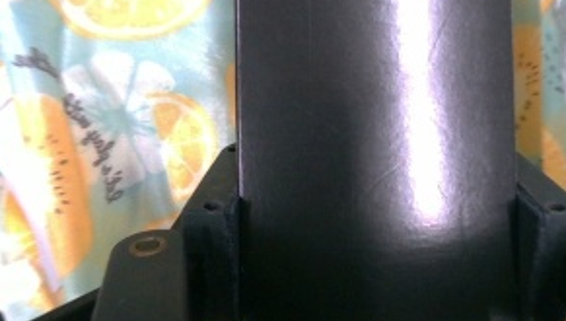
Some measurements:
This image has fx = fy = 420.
Q1. Give me the range from the camera to the box at (x=376, y=55). Roughly is fine. Tell me briefly.
A1. Looking through the camera, the box at (x=376, y=55) is about 78 mm away.

Q2. Give me the range from the camera to the spot at (x=14, y=156). Roughly is fine. Tell me briefly.
A2. Looking through the camera, the spot at (x=14, y=156) is about 154 mm away.

Q3. Give me the range from the camera to the cloth at (x=65, y=104). Roughly is fine. Tell me briefly.
A3. Looking through the camera, the cloth at (x=65, y=104) is about 125 mm away.

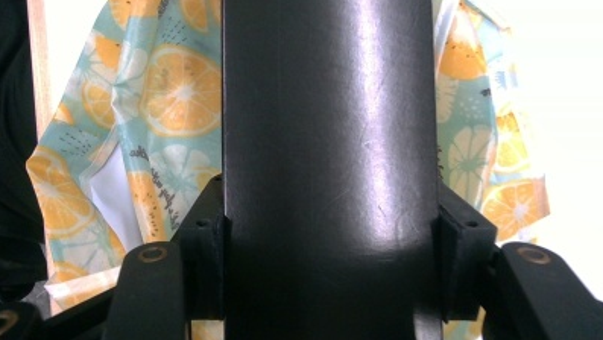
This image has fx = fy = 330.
Q4. Give me the range from the camera to the box at (x=330, y=128). Roughly is fine. Tell me briefly.
A4. Looking through the camera, the box at (x=330, y=128) is about 81 mm away.

Q5. Give me the range from the camera to the cloth bag at (x=166, y=105). Roughly is fine. Tell me briefly.
A5. Looking through the camera, the cloth bag at (x=166, y=105) is about 174 mm away.

Q6. Give me the range from the camera to the spot at (x=22, y=85). Roughly is fine. Tell me briefly.
A6. Looking through the camera, the spot at (x=22, y=85) is about 262 mm away.

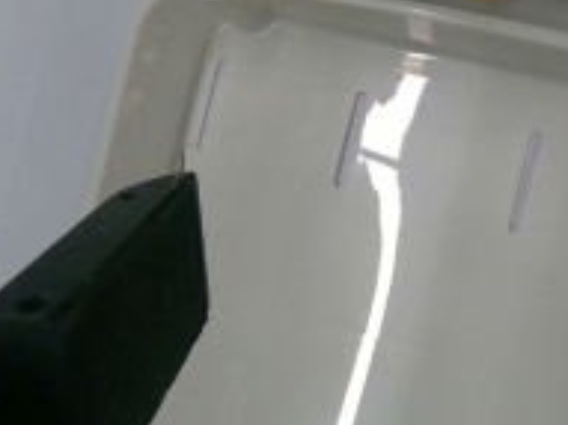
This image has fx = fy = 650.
Q7. Give me the range from the camera to the spot at (x=542, y=206). Roughly is fine. Tell me briefly.
A7. Looking through the camera, the spot at (x=542, y=206) is about 207 mm away.

Q8. Give me the range from the camera to the spot at (x=188, y=420). Roughly is fine. Tell me briefly.
A8. Looking through the camera, the spot at (x=188, y=420) is about 253 mm away.

Q9. Give me the range from the camera to the spot at (x=117, y=328). Roughly is fine. Tell me briefly.
A9. Looking through the camera, the spot at (x=117, y=328) is about 77 mm away.

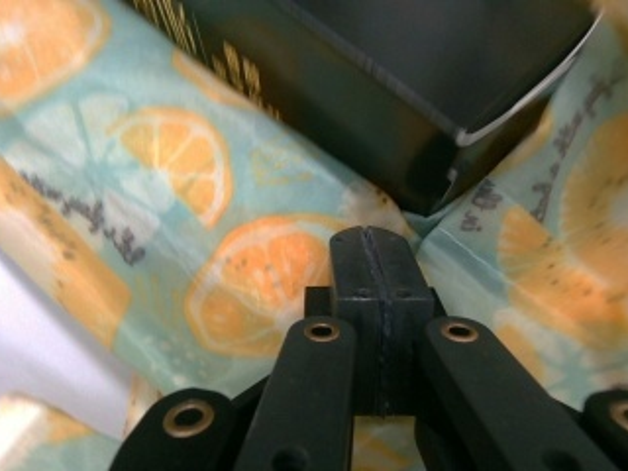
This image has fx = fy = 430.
Q10. Give me the range from the camera to the spot at (x=454, y=371). Roughly is fine. Tell me briefly.
A10. Looking through the camera, the spot at (x=454, y=371) is about 61 mm away.

Q11. Give me the range from the camera to the bag at (x=236, y=285). Roughly is fine. Tell me briefly.
A11. Looking through the camera, the bag at (x=236, y=285) is about 99 mm away.

Q12. Give me the range from the camera to the spot at (x=91, y=61). Roughly is fine. Tell me briefly.
A12. Looking through the camera, the spot at (x=91, y=61) is about 113 mm away.

